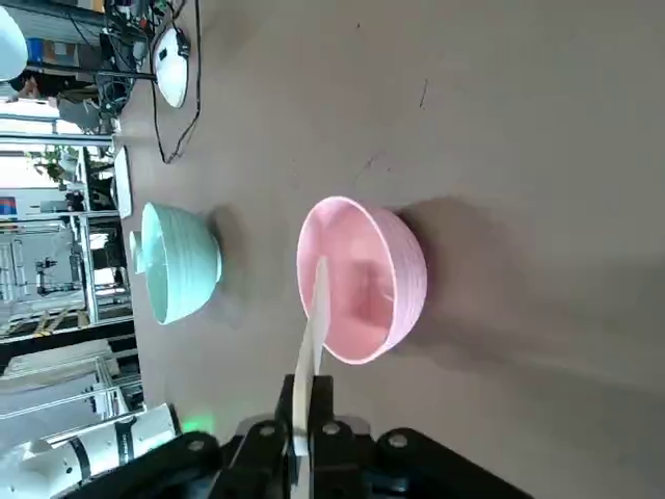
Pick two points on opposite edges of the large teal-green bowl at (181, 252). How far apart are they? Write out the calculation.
True span ≈ 16.4 cm
Edges: (175, 208), (190, 313)
Span in pixels = √((190 − 175)² + (313 − 208)²) = 106 px
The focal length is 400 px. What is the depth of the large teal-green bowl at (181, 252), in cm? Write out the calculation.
Distance from the camera = focal length × true span ÷ span in pixels = 400 × 16.4 ÷ 106 = 61.9 cm
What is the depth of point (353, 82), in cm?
34.1
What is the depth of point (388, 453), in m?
0.097
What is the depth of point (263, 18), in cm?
46.4
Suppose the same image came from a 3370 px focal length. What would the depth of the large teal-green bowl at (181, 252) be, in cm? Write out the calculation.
Distance from the camera = focal length × true span ÷ span in pixels = 3370 × 16.4 ÷ 106 = 521.4 cm
